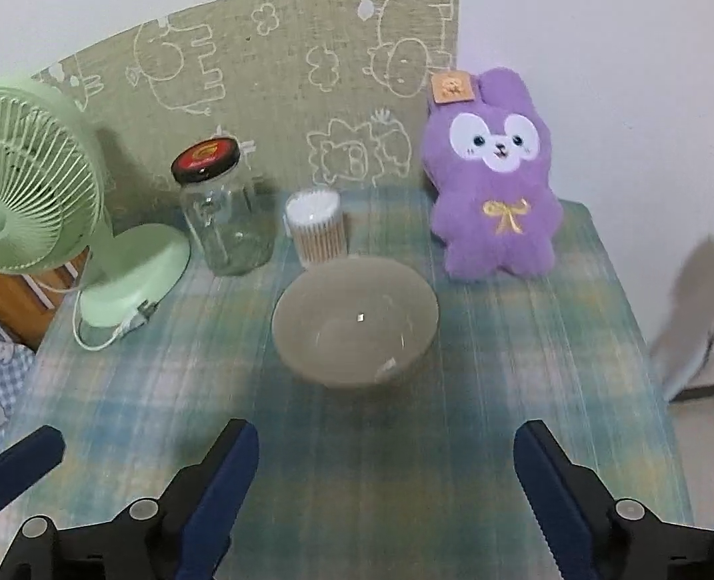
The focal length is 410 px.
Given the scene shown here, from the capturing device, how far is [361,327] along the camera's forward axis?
35.5cm

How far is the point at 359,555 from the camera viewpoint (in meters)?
0.246

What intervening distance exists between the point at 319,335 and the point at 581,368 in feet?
0.769

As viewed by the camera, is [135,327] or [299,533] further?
[135,327]

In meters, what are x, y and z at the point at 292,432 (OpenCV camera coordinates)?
(-0.054, 0.116, 0.320)

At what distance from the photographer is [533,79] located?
15.28 inches

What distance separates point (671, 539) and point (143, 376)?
16.94 inches

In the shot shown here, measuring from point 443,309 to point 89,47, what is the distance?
53.1 cm

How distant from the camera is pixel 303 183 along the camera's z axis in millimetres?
522

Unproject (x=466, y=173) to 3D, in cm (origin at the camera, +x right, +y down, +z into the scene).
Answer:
(10.2, -11.1, 36.8)

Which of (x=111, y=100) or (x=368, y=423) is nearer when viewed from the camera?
(x=368, y=423)

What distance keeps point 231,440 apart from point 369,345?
25.3 centimetres

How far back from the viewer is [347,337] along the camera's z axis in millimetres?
354

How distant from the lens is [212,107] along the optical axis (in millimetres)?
443

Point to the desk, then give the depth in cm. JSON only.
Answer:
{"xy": [455, 461], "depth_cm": 28.6}

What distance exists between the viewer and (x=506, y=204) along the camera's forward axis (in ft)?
1.189

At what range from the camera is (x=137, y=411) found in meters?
0.347

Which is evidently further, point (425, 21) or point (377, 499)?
point (425, 21)
